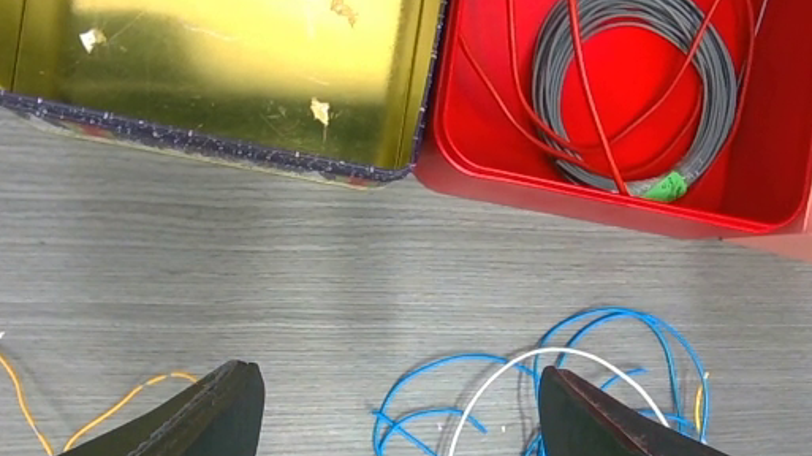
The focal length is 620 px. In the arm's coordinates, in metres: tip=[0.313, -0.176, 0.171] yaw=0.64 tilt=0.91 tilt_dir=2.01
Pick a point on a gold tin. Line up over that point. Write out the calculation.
Gold tin: pixel (269, 45)
Where the gripper would land: (324, 345)
Offset right in the picture ≈ -0.026 m
Offset up in the picture ≈ 0.138 m
Picture right, in the arm's axes = (cos(yaw), sin(yaw)) = (cos(0.64), sin(0.64)) = (0.802, 0.597)
Picture up, in the arm's axes = (-sin(yaw), cos(yaw)) = (-0.597, 0.802)
Move = offset right · picture right + offset up · picture up = -0.026 · (0.802, 0.597) + 0.138 · (-0.597, 0.802) = (-0.103, 0.095) m
Goal = tip + move = (0.313, -0.176) + (-0.103, 0.095) = (0.210, -0.081) m
Distance to move = √((-0.103)² + 0.095²) = 0.140 m
Already lined up (within 0.02 m)? 0.140 ≥ 0.02, so no
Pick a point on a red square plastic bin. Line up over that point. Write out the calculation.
Red square plastic bin: pixel (754, 192)
Where the gripper would land: (324, 345)
Offset right in the picture ≈ 0.220 m
Offset up in the picture ≈ 0.077 m
Picture right, in the arm's axes = (cos(yaw), sin(yaw)) = (cos(0.64), sin(0.64)) = (0.802, 0.597)
Picture up, in the arm's axes = (-sin(yaw), cos(yaw)) = (-0.597, 0.802)
Move = offset right · picture right + offset up · picture up = 0.220 · (0.802, 0.597) + 0.077 · (-0.597, 0.802) = (0.130, 0.193) m
Goal = tip + move = (0.313, -0.176) + (0.130, 0.193) = (0.443, 0.017) m
Distance to move = √(0.130² + 0.193²) = 0.233 m
Already lined up (within 0.02 m)? 0.233 ≥ 0.02, so no
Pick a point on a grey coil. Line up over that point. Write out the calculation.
Grey coil: pixel (613, 0)
Where the gripper would land: (324, 345)
Offset right in the picture ≈ 0.148 m
Offset up in the picture ≈ 0.177 m
Picture right, in the arm's axes = (cos(yaw), sin(yaw)) = (cos(0.64), sin(0.64)) = (0.802, 0.597)
Picture up, in the arm's axes = (-sin(yaw), cos(yaw)) = (-0.597, 0.802)
Move = offset right · picture right + offset up · picture up = 0.148 · (0.802, 0.597) + 0.177 · (-0.597, 0.802) = (0.013, 0.230) m
Goal = tip + move = (0.313, -0.176) + (0.013, 0.230) = (0.326, 0.054) m
Distance to move = √(0.013² + 0.230²) = 0.230 m
Already lined up (within 0.02 m)? 0.230 ≥ 0.02, so no
